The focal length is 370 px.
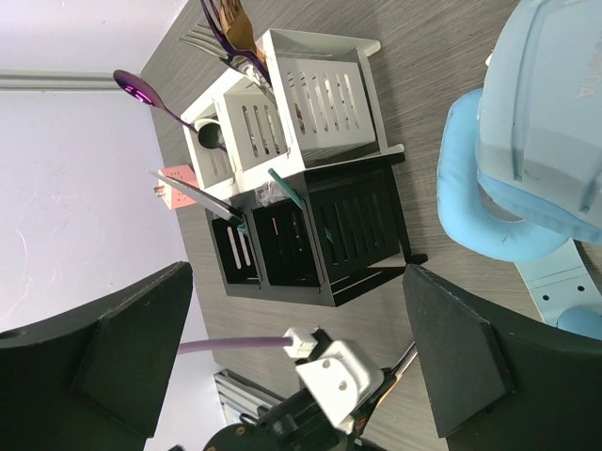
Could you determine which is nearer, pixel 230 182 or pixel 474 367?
pixel 474 367

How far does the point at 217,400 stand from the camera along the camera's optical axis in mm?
915

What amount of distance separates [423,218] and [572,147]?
0.236 m

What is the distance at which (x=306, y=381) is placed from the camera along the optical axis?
0.910 ft

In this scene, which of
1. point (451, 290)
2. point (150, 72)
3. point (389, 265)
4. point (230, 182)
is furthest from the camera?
point (150, 72)

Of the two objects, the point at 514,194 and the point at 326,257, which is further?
the point at 326,257

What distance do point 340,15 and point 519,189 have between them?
30.9cm

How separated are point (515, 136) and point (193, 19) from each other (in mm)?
616

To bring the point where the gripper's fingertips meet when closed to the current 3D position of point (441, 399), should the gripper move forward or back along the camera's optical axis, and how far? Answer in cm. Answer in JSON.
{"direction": "back", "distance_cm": 4.1}

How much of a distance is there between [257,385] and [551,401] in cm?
74.8

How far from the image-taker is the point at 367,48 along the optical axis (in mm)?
355

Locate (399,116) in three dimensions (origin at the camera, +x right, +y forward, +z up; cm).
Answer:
(9.2, 35.0, 10.3)

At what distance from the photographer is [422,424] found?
41.6 cm

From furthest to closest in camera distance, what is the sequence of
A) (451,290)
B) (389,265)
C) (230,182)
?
(389,265) → (230,182) → (451,290)

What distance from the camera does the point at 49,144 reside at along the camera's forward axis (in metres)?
0.735

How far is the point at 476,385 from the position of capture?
8.7 cm

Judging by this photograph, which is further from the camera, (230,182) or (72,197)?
(72,197)

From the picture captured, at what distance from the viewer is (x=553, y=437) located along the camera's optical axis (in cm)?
6.5

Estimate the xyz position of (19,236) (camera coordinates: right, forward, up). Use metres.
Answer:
(-0.540, 0.695, -0.021)

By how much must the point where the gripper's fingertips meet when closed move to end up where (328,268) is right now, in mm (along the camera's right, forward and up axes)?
(23, 137, -15)

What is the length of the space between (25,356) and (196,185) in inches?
26.36

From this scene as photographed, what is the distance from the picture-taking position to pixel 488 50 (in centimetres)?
27.8

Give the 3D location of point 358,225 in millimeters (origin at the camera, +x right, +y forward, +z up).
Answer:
(50, 325, -1)

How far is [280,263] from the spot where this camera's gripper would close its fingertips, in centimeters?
21.3

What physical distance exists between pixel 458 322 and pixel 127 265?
0.829 metres

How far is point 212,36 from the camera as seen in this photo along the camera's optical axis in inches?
9.93

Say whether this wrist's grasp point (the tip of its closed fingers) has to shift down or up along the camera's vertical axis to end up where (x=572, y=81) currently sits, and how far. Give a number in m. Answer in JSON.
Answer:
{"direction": "up", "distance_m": 0.068}
